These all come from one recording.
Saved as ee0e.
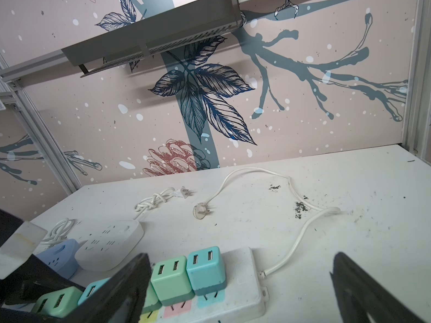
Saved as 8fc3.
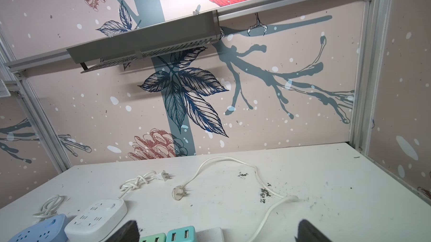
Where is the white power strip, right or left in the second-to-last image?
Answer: Left.
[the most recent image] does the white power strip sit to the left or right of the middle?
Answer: Left.
